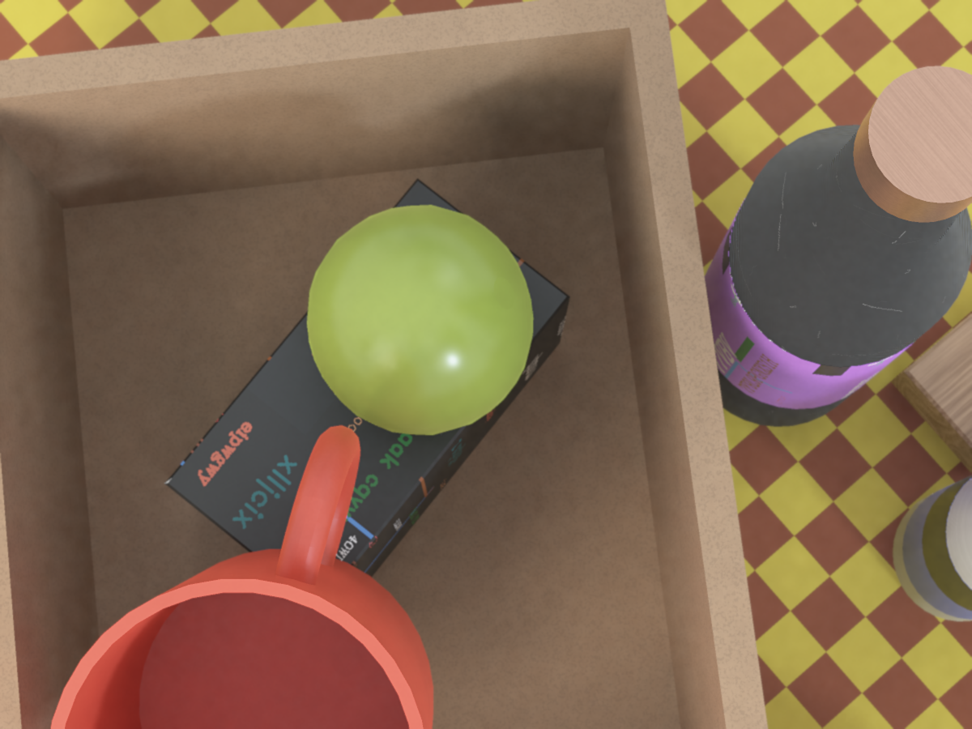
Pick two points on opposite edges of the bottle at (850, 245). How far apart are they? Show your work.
Real span: about 5.9 cm
Endpoints: (775, 155), (923, 333)
Span in the image = sqrt((923 - 775)^2 + (333 - 155)^2) = 231 px
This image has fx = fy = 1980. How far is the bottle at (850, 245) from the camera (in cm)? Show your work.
Distance from the camera = focal length * real span / span in the image = 1980 * 5.9 / 231 = 50.6 cm
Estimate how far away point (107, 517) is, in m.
0.632
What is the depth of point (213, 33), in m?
0.663
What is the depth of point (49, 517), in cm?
57.0
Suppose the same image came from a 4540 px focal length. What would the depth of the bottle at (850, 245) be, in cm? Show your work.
Distance from the camera = focal length * real span / span in the image = 4540 * 5.9 / 231 = 116.0 cm
